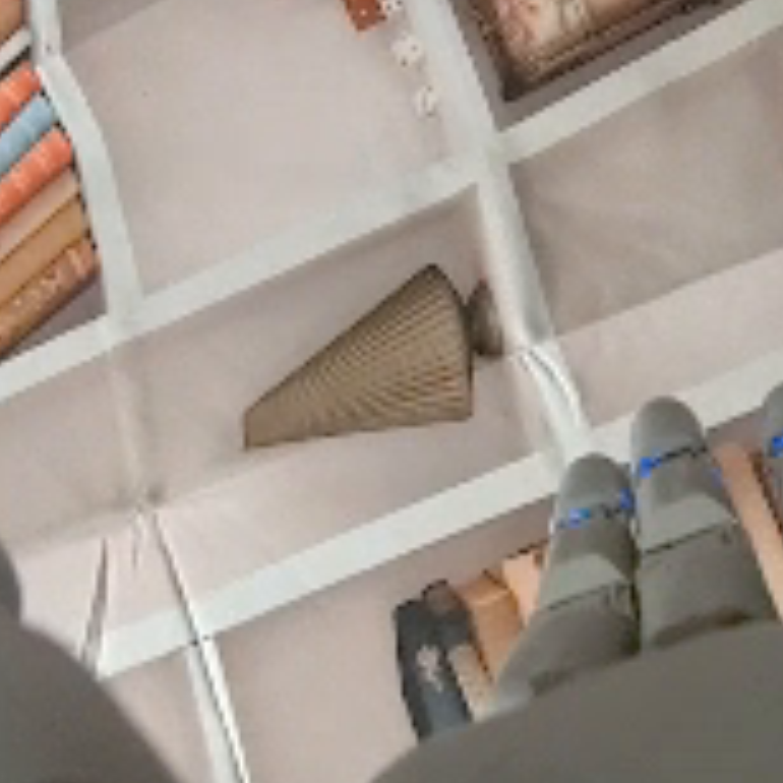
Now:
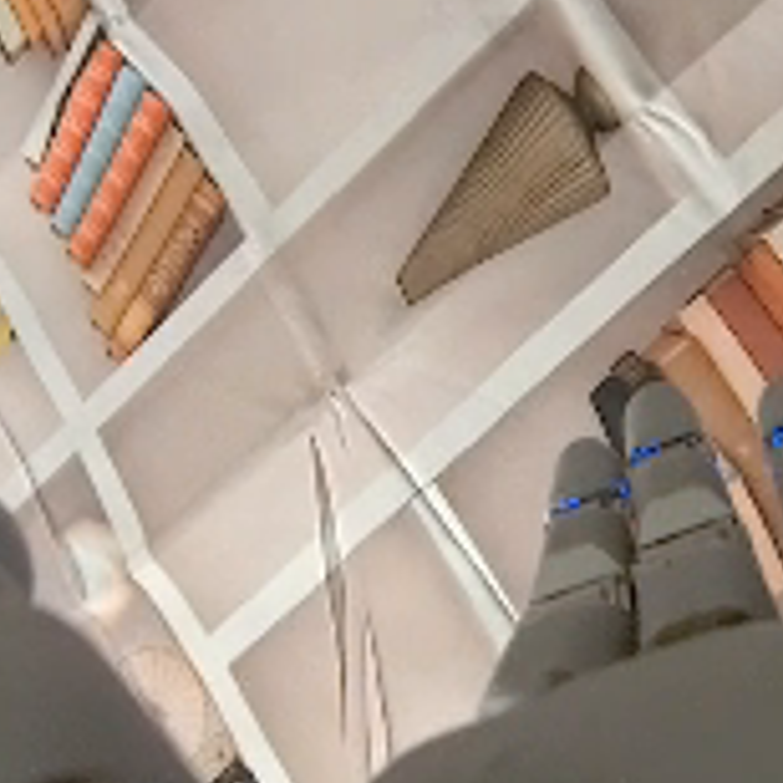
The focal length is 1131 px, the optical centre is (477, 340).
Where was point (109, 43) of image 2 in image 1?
[32, 66]
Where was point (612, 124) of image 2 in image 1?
[494, 351]
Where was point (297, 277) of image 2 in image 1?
[144, 374]
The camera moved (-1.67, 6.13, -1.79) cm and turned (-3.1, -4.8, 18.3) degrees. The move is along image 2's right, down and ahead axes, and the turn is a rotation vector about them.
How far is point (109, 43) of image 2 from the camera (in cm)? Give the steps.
Same point in image 1: (32, 66)
Lens distortion: small, but non-square pixels can throw off triangulation
Depth ~ 65.5 cm
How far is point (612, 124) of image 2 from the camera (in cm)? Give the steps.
Same point in image 1: (494, 351)
Lens distortion: small, but non-square pixels can throw off triangulation
Depth ~ 54.0 cm
